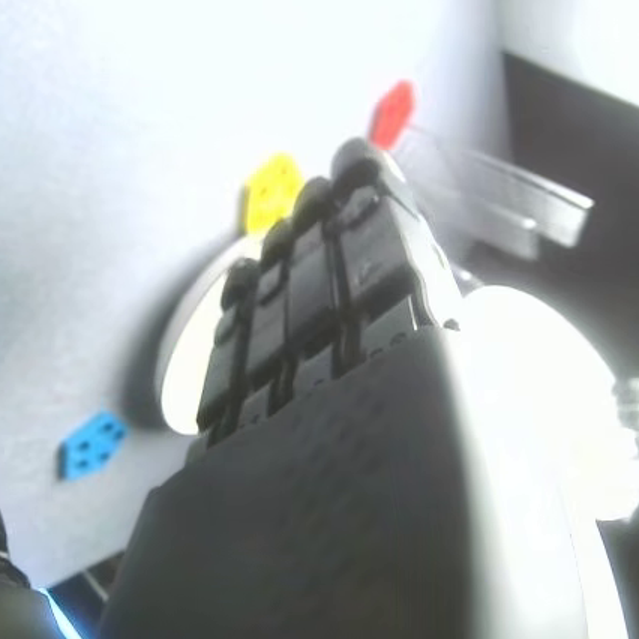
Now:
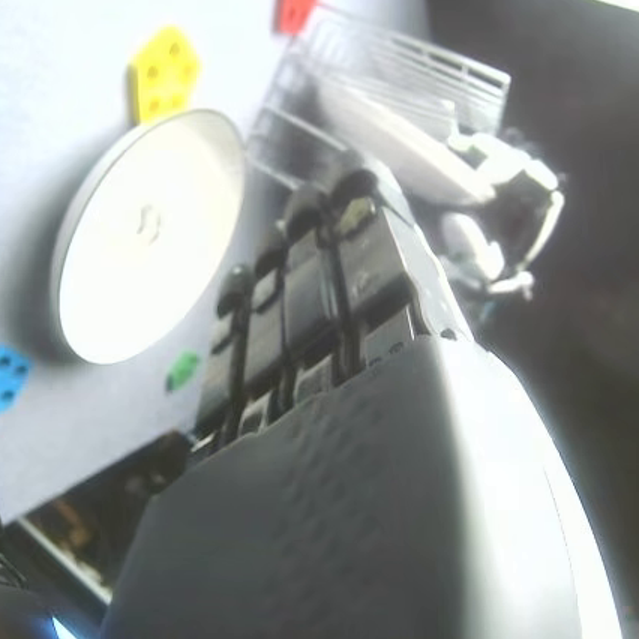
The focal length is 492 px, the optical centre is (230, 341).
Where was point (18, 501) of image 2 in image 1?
[93, 552]
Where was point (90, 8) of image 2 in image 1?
[220, 146]
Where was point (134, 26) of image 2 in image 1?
[252, 156]
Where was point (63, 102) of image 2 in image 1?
[188, 218]
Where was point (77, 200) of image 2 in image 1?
[188, 297]
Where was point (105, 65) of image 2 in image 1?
[225, 188]
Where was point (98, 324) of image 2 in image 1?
[187, 399]
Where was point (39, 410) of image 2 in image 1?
[125, 471]
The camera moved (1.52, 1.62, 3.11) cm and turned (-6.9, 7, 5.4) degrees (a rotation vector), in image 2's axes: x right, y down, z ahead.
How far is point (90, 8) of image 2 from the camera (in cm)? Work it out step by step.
Match in image 1: (220, 146)
Lens distortion: small
Corrected for the turn = (220, 146) rotated by (6.9, -7, -5.4) degrees = (134, 76)
Parallax in y = 76 - 8 = 68 px
Pixels from centre = 76 - 341 = -265 px
Depth = (focal length × move down - pixels from centre × move ahead) / parallax = (492 × 1.62 - (-265) × 3.11) / 68 = (797.04 - (-824.15)) / 68 = 1621.19 / 68 = 23.8 cm
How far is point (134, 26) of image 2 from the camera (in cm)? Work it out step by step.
Match in image 1: (252, 156)
Lens distortion: small
Corrected for the turn = (252, 156) rotated by (6.9, -7, -5.4) degrees = (170, 85)
Parallax in y = 85 - 26 = 59 px
Pixels from centre = 85 - 341 = -256 px
Depth = (focal length × move down - pixels from centre × move ahead) / parallax = (492 × 1.62 - (-256) × 3.11) / 59 = (797.04 - (-796.16)) / 59 = 1593.2 / 59 = 27.0 cm
